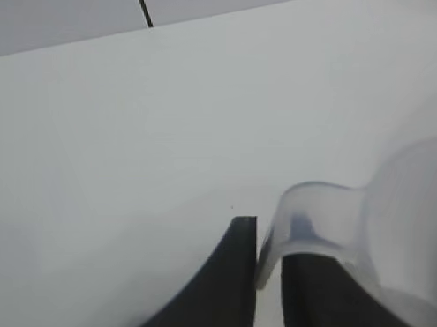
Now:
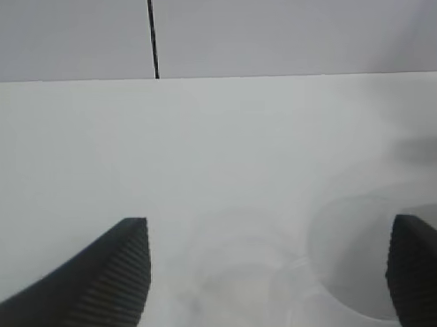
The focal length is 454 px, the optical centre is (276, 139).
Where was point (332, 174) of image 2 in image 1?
[395, 115]
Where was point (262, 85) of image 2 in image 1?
[283, 13]
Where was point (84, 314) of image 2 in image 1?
on the gripper
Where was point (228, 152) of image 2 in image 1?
[244, 106]
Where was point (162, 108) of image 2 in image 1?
[156, 63]
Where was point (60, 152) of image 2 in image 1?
[26, 138]
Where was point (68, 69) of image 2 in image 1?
[37, 34]
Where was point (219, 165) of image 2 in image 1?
[234, 125]
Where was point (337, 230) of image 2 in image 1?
[415, 196]
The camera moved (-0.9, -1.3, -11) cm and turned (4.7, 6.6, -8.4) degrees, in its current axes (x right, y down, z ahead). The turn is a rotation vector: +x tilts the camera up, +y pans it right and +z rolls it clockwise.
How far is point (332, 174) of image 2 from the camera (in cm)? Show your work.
In image 1: (395, 115)
Lens distortion: small
Corrected for the turn = (395, 115) rotated by (-4.7, -6.6, 8.4) degrees = (340, 166)
Shift in x = 340 - 332 = 8 px, too small to triangulate
Estimated depth ≈ 37.6 cm
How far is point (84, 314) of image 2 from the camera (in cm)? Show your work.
In image 1: it moves with the camera, so can't triangulate
Estimated depth ≈ 8.4 cm
